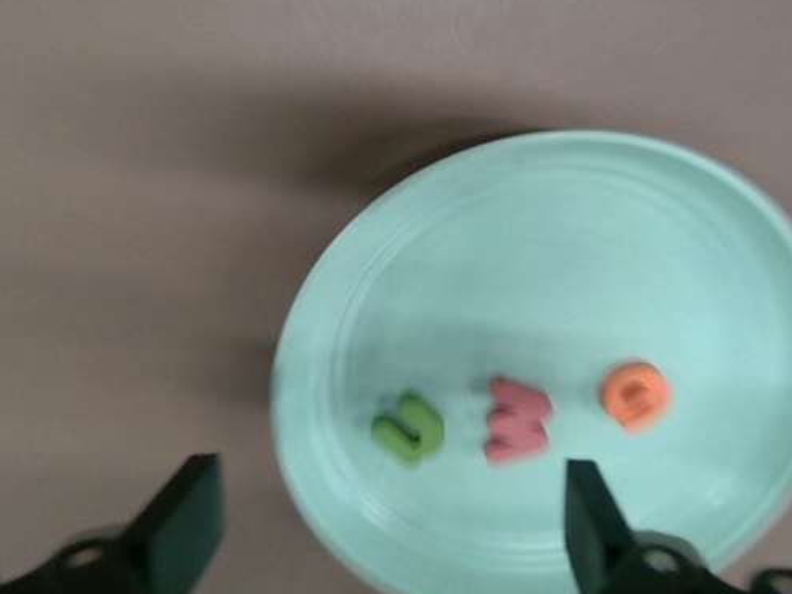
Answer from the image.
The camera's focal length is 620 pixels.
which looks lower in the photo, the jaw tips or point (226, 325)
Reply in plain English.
The jaw tips are lower in the photo.
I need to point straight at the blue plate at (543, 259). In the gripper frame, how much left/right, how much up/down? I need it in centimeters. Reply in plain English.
To center the blue plate at (543, 259) on the tool axis, the gripper moves 4.9 centimeters right and 4.9 centimeters up.
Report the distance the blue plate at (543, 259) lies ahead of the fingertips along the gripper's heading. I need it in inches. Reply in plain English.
In the pointing direction, the distance still to close between the jaws and the blue plate at (543, 259) is 2.6 inches.
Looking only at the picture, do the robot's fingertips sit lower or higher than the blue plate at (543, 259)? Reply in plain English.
In the picture, the robot's fingertips appear lower than the blue plate at (543, 259).
